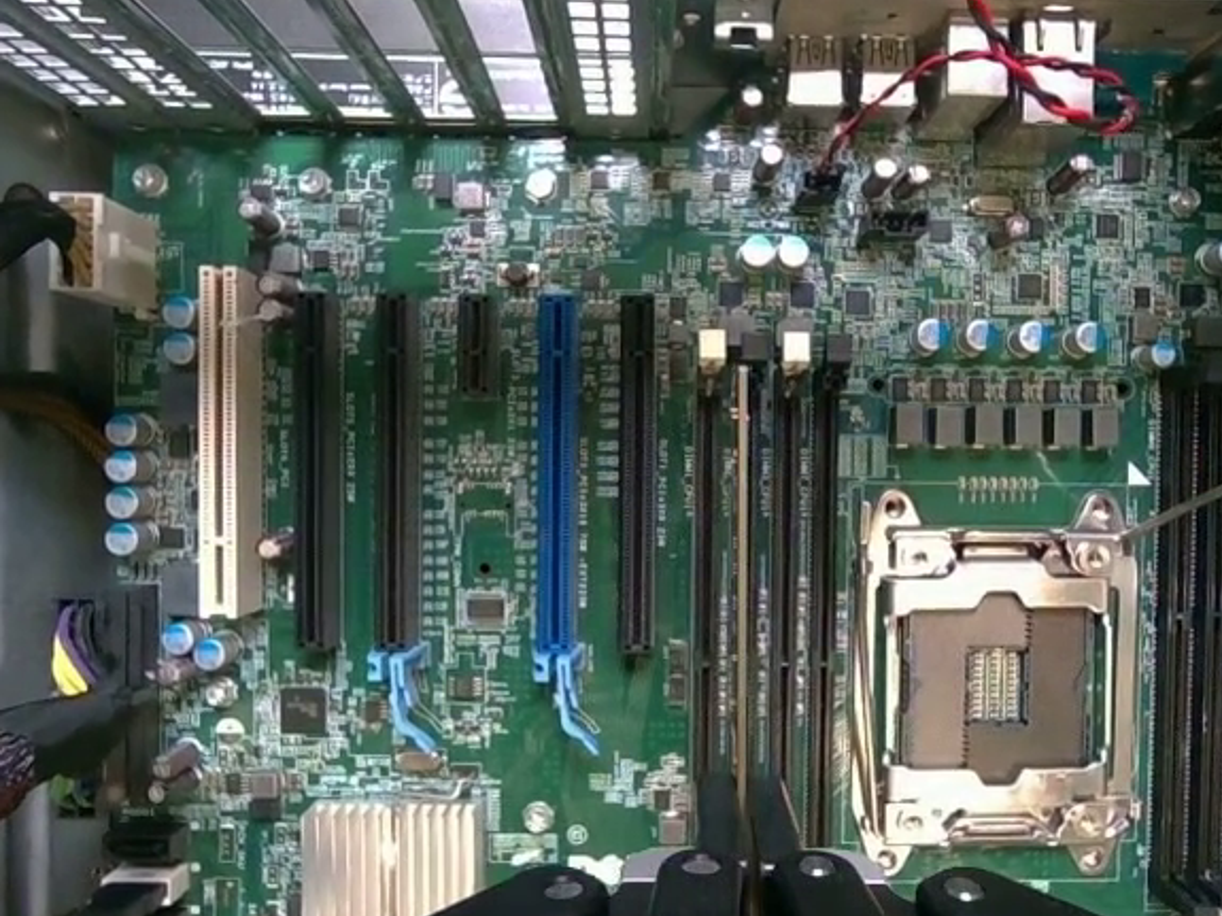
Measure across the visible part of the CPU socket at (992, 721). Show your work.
Physical span ≈ 8.4 cm
Edges: (991, 843), (994, 531)
Span in the image = sqrt((994 - 991)^2 + (843 - 531)^2) = 312 px
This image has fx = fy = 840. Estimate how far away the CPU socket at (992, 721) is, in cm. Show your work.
Distance = focal length * physical span / span in the image = 840 * 8.4 / 312 = 22.6 cm
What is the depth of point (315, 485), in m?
0.213
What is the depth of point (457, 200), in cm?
21.9
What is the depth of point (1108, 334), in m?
0.225
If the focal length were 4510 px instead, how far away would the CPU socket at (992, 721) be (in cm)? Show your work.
Distance = focal length * physical span / span in the image = 4510 * 8.4 / 312 = 121.4 cm
